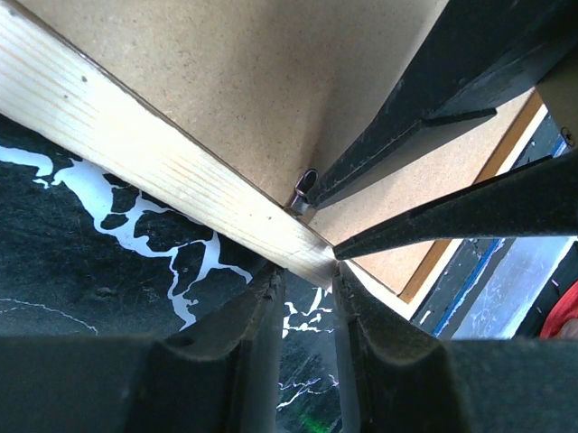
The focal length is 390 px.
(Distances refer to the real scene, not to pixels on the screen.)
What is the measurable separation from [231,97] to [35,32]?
0.145ft

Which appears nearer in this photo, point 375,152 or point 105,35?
point 105,35

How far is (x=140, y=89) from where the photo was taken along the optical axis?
0.275 ft

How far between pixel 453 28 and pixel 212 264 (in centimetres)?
9.8

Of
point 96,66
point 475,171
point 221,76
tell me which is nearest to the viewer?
point 96,66

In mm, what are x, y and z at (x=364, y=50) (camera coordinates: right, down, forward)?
(23, -51, 120)

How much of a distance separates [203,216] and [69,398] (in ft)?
0.229

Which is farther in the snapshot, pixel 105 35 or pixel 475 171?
pixel 475 171

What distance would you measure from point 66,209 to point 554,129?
1.234ft

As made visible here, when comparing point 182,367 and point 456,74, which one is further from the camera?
point 456,74

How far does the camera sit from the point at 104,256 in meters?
0.107

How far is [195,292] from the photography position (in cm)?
13.4

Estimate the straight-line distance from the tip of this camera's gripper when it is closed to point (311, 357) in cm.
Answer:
8.5

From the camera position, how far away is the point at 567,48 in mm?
90

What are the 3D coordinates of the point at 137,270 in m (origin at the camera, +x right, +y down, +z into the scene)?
(-0.044, 0.016, 0.115)

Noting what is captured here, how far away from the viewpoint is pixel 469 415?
28mm

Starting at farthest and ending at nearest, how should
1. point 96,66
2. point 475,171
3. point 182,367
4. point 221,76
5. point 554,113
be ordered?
point 475,171
point 554,113
point 221,76
point 96,66
point 182,367

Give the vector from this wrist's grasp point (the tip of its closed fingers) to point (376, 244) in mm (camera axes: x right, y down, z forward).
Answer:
(19, -11, -38)

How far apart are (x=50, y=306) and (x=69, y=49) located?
0.221ft

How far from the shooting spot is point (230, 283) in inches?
5.66

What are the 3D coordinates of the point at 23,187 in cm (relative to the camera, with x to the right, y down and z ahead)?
(-5.7, -0.6, 8.7)

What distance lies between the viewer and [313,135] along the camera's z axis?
12.3 cm

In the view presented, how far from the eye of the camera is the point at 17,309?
0.321ft

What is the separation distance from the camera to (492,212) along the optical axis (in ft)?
0.260

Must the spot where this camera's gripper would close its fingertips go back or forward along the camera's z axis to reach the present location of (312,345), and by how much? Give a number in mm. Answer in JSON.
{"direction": "forward", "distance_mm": 56}

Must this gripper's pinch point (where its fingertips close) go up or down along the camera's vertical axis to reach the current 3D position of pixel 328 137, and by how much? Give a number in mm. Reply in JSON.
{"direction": "up", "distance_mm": 45}
